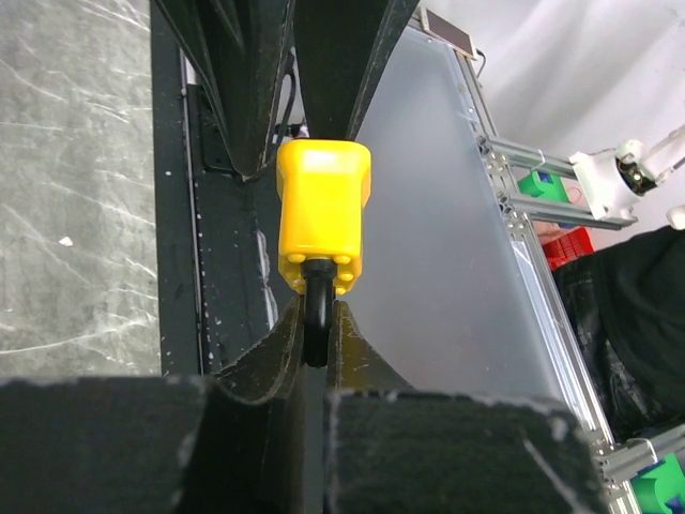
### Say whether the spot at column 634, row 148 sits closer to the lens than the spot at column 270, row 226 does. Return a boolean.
False

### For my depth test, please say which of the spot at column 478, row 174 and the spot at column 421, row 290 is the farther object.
spot at column 478, row 174

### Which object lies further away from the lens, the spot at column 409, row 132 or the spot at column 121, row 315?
spot at column 409, row 132

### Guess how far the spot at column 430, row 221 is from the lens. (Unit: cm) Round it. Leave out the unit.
60

